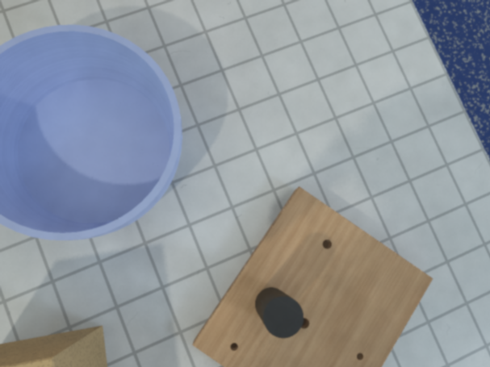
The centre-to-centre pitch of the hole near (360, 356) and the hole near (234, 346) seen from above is 86 millimeters.
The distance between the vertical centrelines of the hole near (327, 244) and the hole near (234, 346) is 93 millimeters.
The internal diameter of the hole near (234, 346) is 5 millimeters.
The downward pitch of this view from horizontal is 80°.
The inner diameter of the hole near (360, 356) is 5 millimeters.
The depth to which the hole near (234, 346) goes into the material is 8 millimeters.
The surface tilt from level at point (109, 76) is 72°.
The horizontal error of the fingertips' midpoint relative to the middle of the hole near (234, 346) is 11 millimeters.
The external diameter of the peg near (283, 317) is 22 millimeters.
